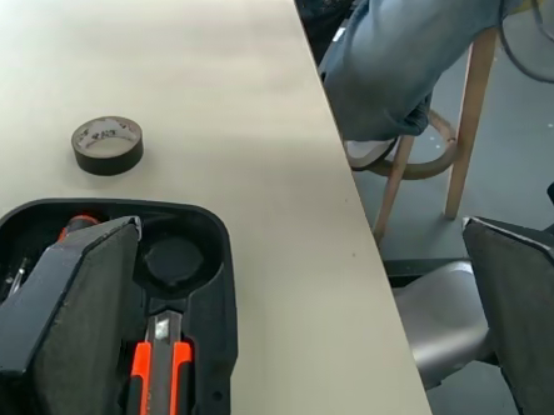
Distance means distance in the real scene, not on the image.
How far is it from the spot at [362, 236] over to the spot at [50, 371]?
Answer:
About 272 millimetres apart.
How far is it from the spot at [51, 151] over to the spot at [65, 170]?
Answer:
About 24 millimetres apart.
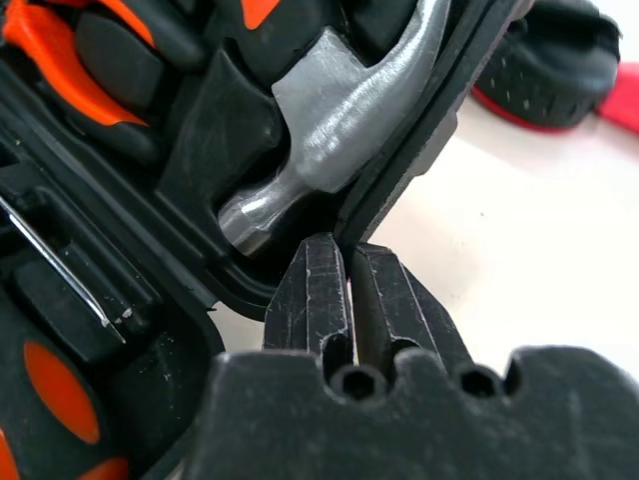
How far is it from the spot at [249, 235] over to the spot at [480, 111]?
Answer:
About 220 millimetres apart.
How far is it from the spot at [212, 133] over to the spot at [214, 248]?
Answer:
About 38 millimetres apart.
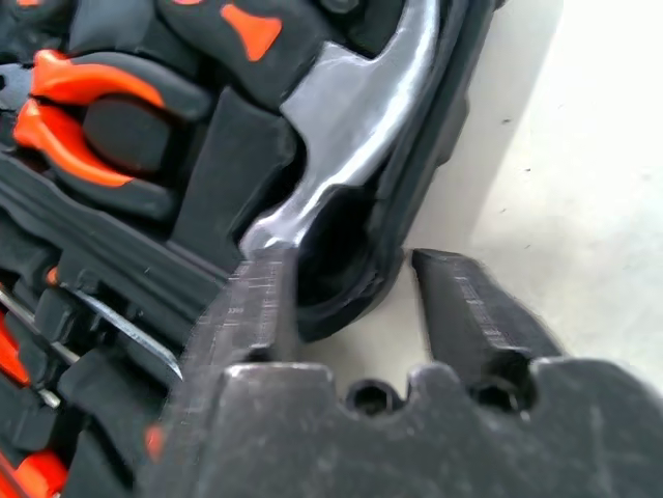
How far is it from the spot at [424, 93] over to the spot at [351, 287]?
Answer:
About 53 millimetres apart.
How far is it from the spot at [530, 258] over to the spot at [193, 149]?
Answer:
About 111 millimetres apart.
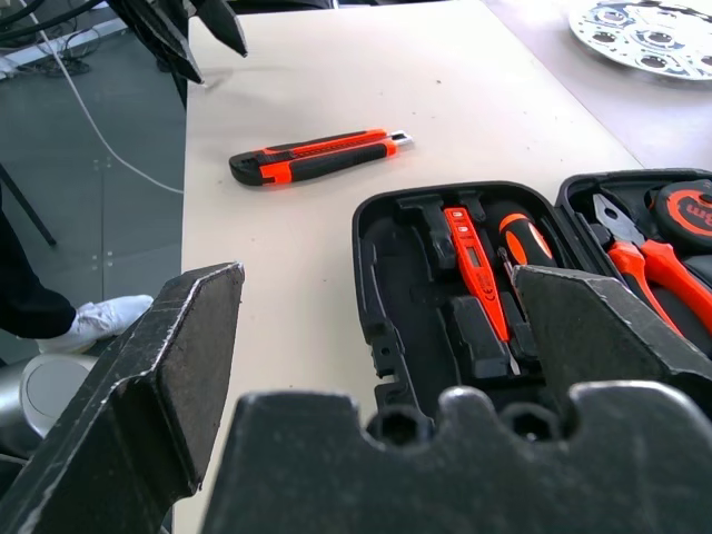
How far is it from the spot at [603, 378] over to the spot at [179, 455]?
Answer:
About 66 millimetres apart.
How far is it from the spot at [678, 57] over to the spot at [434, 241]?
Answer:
About 376 millimetres apart.
